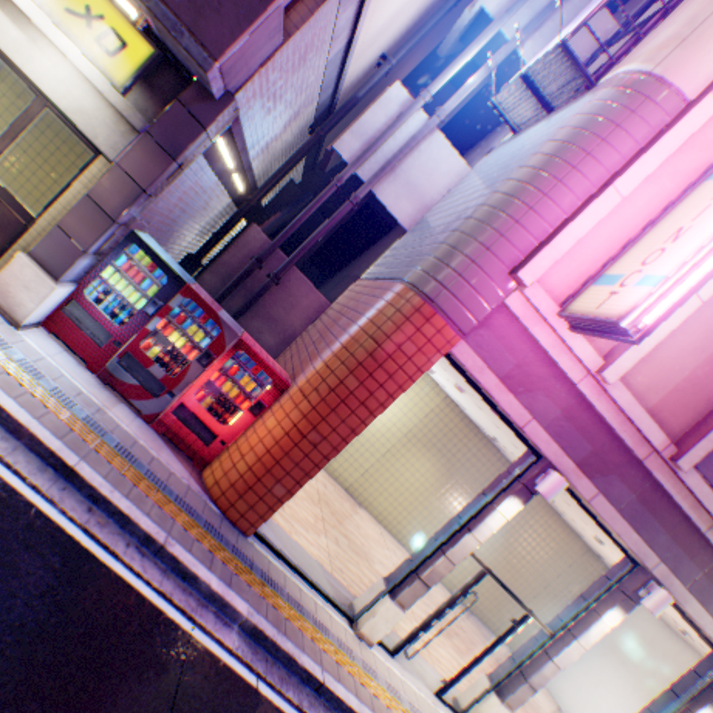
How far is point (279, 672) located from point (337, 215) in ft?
29.5

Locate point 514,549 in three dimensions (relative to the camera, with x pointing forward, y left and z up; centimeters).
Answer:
(1692, -518, -646)

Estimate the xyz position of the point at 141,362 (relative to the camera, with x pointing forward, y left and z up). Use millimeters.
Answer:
(7473, 3380, -102)

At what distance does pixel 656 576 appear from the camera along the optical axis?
8804 mm

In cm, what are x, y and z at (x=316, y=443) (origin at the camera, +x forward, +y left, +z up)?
(747, 64, -132)

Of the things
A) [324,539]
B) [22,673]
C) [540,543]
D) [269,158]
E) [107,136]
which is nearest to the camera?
[22,673]

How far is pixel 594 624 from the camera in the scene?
8831 mm

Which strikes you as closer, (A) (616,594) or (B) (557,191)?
(B) (557,191)

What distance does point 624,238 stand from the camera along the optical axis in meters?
7.70

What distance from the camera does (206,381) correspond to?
25.2ft

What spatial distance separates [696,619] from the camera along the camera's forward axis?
9.07 meters

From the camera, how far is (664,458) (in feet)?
27.0

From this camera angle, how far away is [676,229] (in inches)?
267

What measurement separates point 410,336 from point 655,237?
347cm

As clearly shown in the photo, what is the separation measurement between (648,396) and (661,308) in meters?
2.73

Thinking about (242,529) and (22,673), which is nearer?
(22,673)

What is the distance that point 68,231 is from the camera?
21.4 feet

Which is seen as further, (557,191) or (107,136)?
(557,191)

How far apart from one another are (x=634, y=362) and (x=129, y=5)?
27.3ft

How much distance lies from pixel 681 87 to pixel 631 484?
19.6ft

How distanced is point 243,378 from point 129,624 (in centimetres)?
404

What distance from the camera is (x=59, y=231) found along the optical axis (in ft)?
21.3

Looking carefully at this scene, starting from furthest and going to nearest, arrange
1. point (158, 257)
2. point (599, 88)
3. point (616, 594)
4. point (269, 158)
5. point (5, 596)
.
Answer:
point (269, 158) > point (616, 594) > point (599, 88) > point (158, 257) > point (5, 596)
